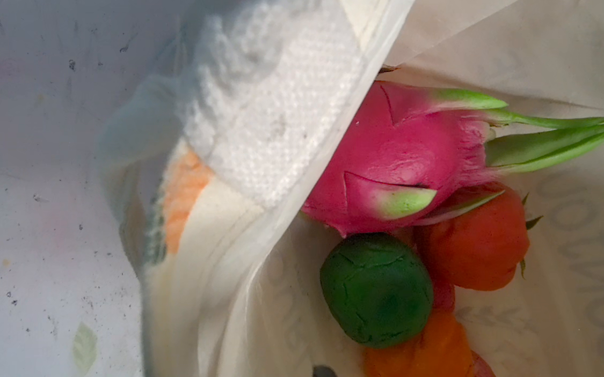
Operator: Tell me how far into the scene the spot at pixel (11,299) sits, measured from the camera. No need to be exact. Reply in plain English.
Robot: 0.23 metres or so.
Operator: How much greater is the camera distance to the spot at pixel (466,348) than to the spot at pixel (457,29)? No need to be exact. Reply in plain English.
Robot: It's 0.07 metres deeper.
Operator: Give me the range from the camera to the spot at pixel (478,52). No need to be exact. Reply in plain English.
Robot: The depth is 0.21 metres.
Operator: Would the spot at pixel (394,347) be more than 0.56 metres from the camera in this shot? Write 1 for yes and 0 for no.
Robot: 0
Operator: Estimate depth: the spot at pixel (499,164). No need to be exact. Reply in plain English.
Robot: The depth is 0.20 metres.
